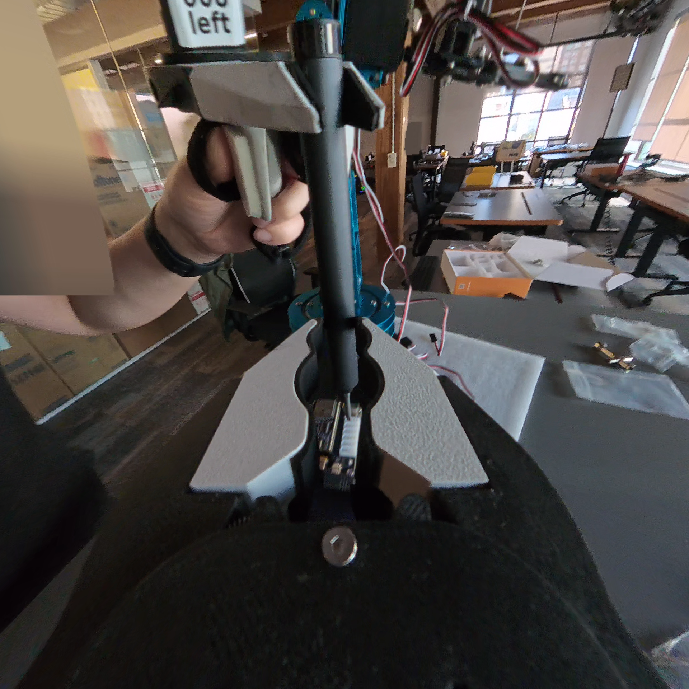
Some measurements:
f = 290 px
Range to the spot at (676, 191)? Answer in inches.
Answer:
90.9 inches
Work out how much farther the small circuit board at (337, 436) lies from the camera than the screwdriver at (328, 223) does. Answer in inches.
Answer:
5.0 inches
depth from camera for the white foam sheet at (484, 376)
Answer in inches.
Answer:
12.8 inches
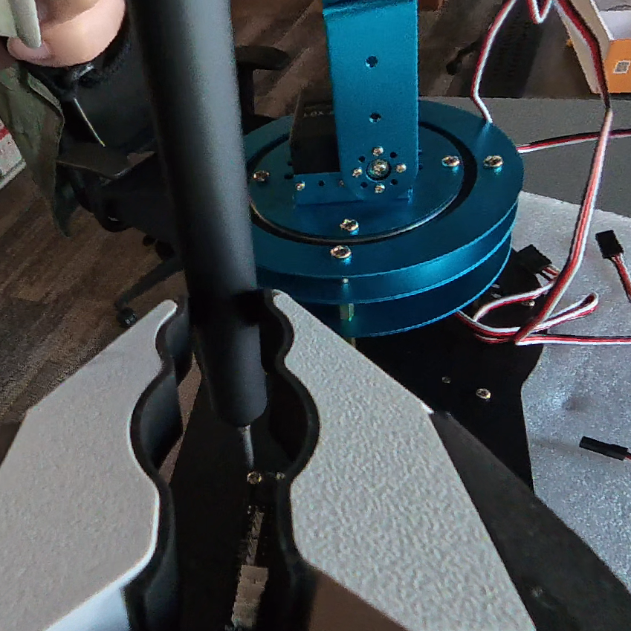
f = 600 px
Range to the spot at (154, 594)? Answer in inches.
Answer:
2.7 inches
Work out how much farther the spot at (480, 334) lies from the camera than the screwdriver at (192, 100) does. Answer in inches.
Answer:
6.2 inches
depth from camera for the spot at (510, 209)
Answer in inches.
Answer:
8.4 inches
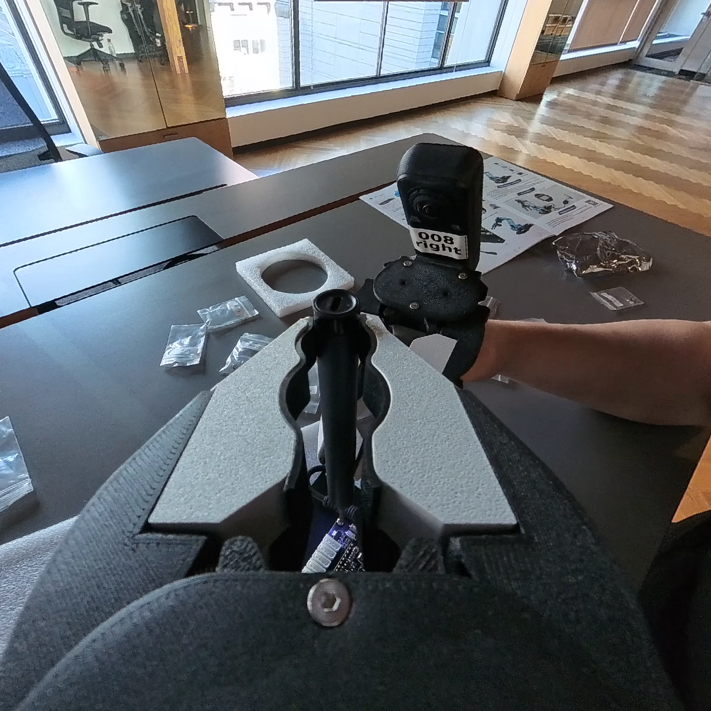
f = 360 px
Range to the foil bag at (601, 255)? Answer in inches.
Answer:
22.2 inches
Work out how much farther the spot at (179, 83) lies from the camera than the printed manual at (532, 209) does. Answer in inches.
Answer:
67.6 inches
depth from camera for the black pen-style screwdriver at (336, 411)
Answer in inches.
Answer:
5.9 inches
